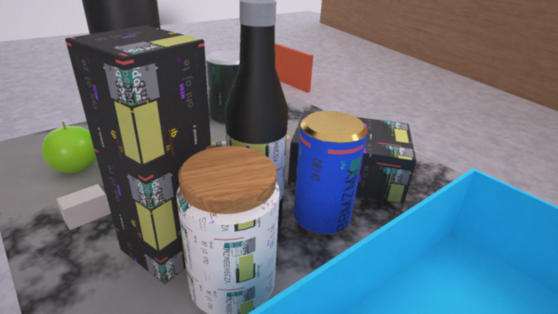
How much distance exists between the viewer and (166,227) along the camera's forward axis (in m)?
0.298

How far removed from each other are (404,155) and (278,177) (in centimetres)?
16.3

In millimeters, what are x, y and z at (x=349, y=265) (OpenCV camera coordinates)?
(52, 80, 261)

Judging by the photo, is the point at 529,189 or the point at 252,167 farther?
the point at 529,189

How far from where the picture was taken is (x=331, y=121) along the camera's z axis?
35.1cm

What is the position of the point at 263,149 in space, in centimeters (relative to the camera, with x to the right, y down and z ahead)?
(-1.5, -0.7, 32.4)

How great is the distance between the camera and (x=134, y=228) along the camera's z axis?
0.311m

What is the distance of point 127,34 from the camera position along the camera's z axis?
10.44 inches

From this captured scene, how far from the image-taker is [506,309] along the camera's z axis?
1.026 feet

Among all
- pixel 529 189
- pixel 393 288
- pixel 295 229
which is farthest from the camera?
pixel 529 189

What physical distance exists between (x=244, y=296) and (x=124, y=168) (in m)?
0.138

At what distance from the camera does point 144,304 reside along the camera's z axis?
305 millimetres

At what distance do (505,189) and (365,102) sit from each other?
2354 mm

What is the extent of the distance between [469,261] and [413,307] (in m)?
0.094

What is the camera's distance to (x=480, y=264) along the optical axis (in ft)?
1.169

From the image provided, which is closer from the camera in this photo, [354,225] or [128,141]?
[128,141]

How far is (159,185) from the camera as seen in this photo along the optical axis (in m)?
0.276
